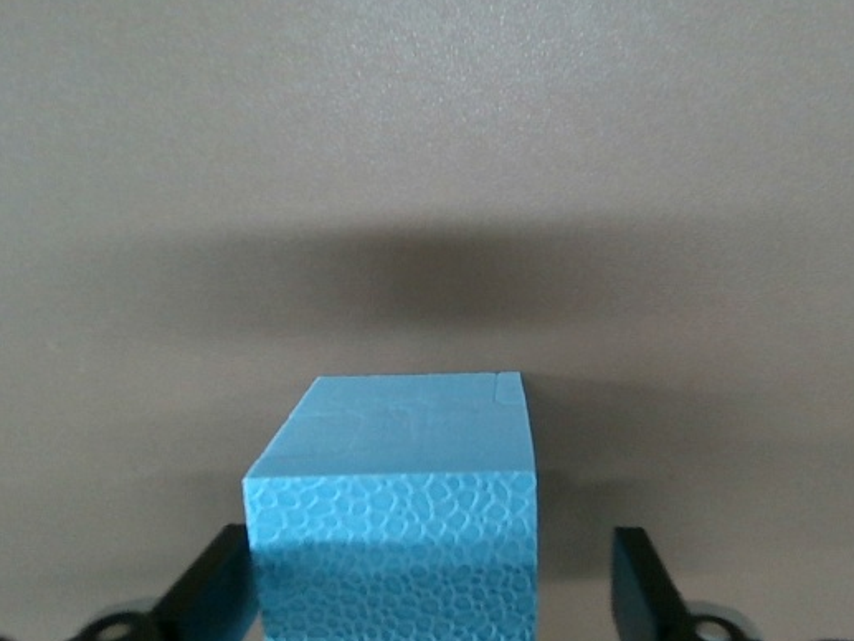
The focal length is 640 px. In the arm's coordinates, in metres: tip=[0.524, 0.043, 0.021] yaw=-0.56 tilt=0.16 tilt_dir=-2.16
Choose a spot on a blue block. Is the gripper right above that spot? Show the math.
Blue block: pixel (390, 496)
Spot straight below the gripper: (437, 543)
Offset right in the image ~ -0.007 m
Offset up in the image ~ 0.031 m
Image right, in the arm's axes = (cos(yaw), sin(yaw)) = (cos(-0.56), sin(-0.56)) = (0.847, -0.531)
Image up, in the arm's axes = (-sin(yaw), cos(yaw)) = (0.531, 0.847)
Move = offset right * image right + offset up * image up = -0.007 * (0.847, -0.531) + 0.031 * (0.531, 0.847) = (0.011, 0.030) m
Target = tip + move = (0.524, 0.043) + (0.011, 0.030) = (0.535, 0.073) m
Distance to move = sqrt(0.011**2 + 0.030**2) = 0.032 m
Lined up (within 0.02 m)? 0.032 >= 0.02, so no
